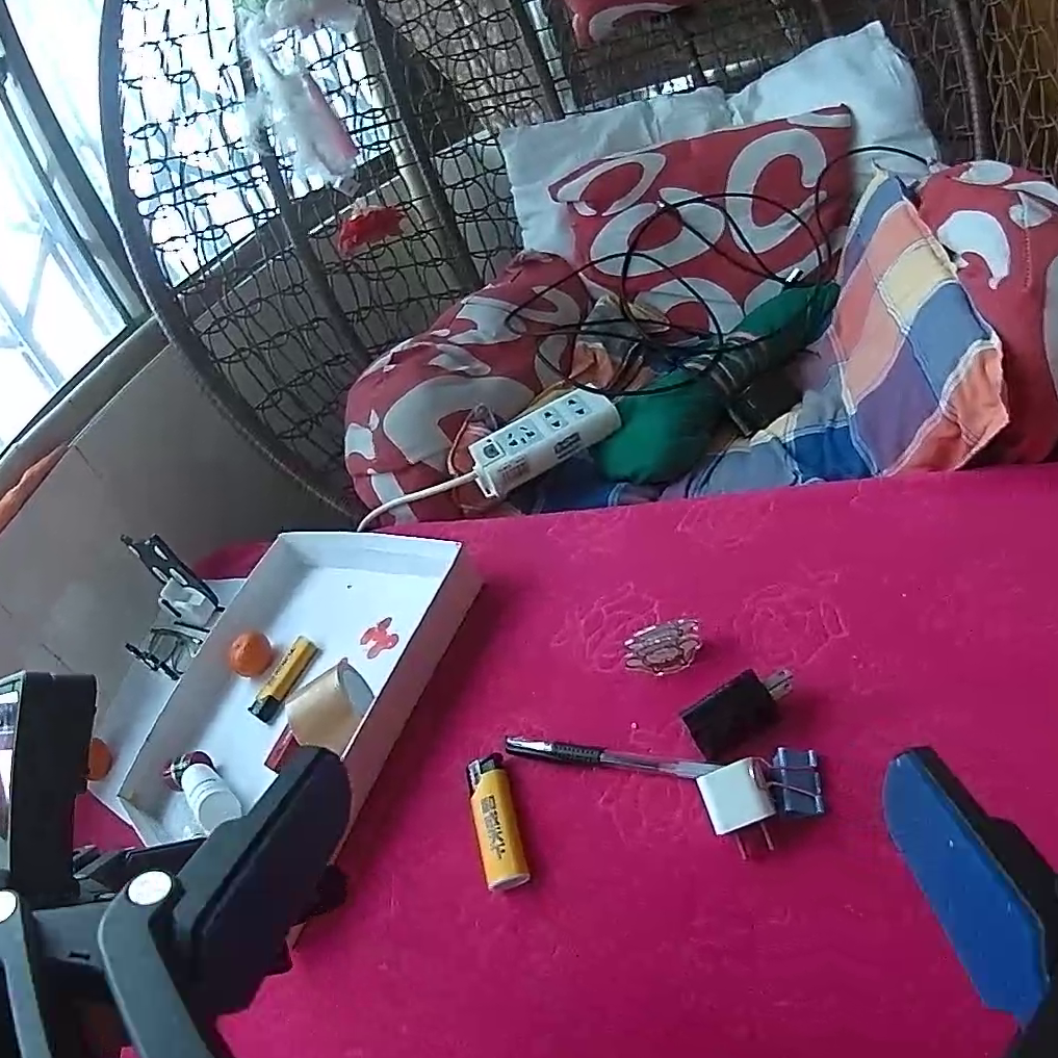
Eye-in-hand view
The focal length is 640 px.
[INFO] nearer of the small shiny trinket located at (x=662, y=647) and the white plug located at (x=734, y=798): The white plug
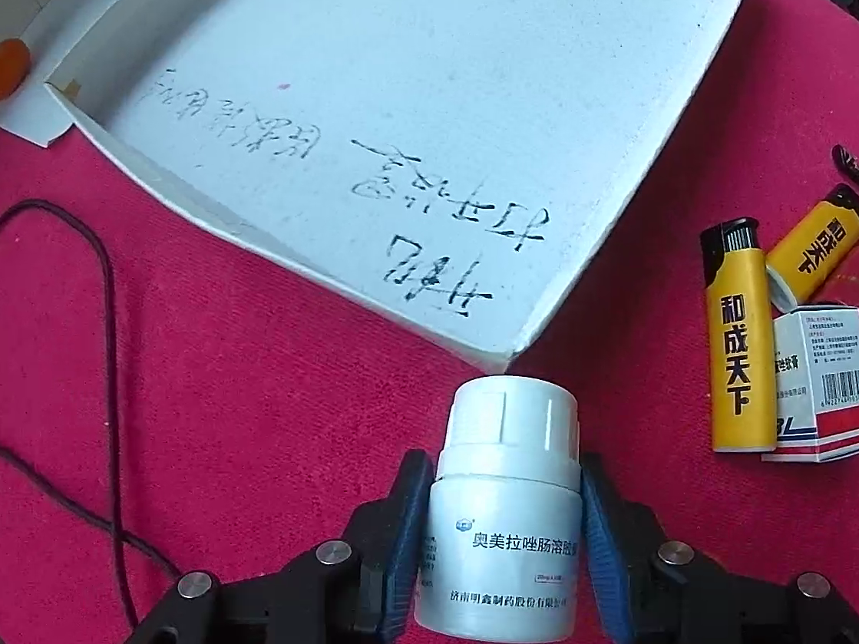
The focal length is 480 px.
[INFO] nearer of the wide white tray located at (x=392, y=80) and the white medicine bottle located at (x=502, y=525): The white medicine bottle
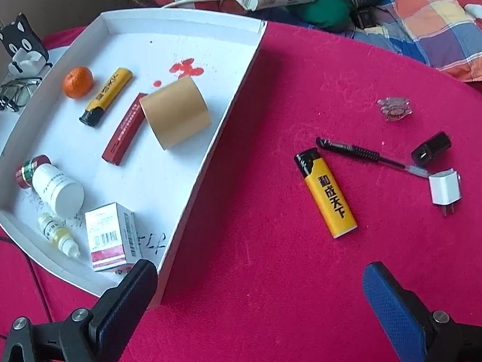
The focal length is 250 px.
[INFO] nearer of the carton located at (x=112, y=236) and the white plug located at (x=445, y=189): The carton
